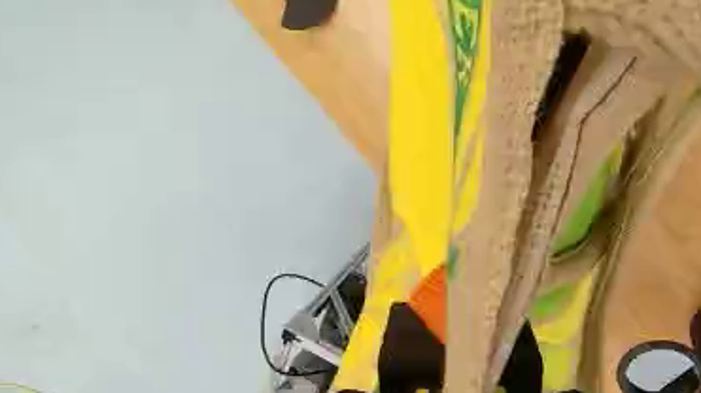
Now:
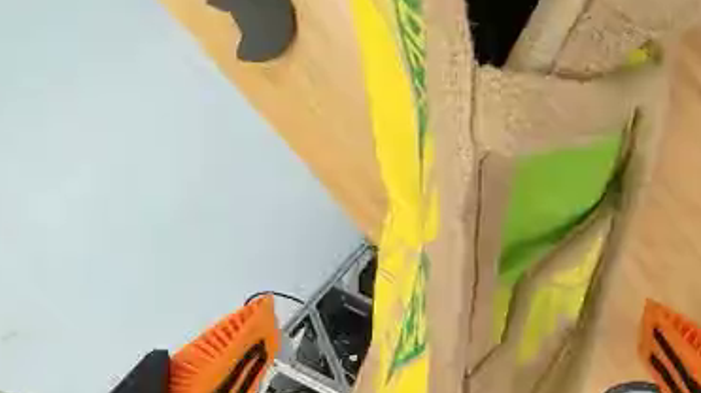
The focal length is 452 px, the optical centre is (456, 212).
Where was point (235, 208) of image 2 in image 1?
[254, 201]
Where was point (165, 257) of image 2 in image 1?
[184, 250]
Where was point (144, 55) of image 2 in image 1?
[169, 51]
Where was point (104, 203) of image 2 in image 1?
[127, 196]
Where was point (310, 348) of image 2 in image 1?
[331, 329]
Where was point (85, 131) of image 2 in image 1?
[110, 125]
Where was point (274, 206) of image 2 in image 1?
[293, 199]
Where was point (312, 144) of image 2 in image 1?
[349, 109]
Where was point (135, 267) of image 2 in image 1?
[155, 259]
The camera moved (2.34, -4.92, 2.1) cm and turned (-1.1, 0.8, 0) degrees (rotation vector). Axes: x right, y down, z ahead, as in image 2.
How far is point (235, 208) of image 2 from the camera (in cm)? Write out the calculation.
Match in image 1: (254, 201)
Lens distortion: small
With the camera's turn undone = (254, 201) rotated by (1.1, -0.8, 0) degrees = (246, 192)
Shift in y = 192 − 208 = -16 px
Pixels from centre = 192 − 212 = -20 px
Depth = (focal length × move down − pixels from centre × move ahead) / shift = (452 × (-4.92) − (-20) × 2.1) / (-16) = (-2223.84 − (-42)) / (-16) = -2181.84 / (-16) = 136.4 cm
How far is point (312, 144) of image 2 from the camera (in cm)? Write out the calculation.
Match in image 1: (349, 109)
Lens distortion: small
With the camera's turn undone = (349, 109) rotated by (1.1, -0.8, 0) degrees = (342, 99)
Shift in y = 99 − 144 = -45 px
Pixels from centre = 99 − 212 = -113 px
Depth = (focal length × move down − pixels from centre × move ahead) / shift = (452 × (-4.92) − (-113) × 2.1) / (-45) = (-2223.84 − (-237.3)) / (-45) = -1986.54 / (-45) = 44.1 cm
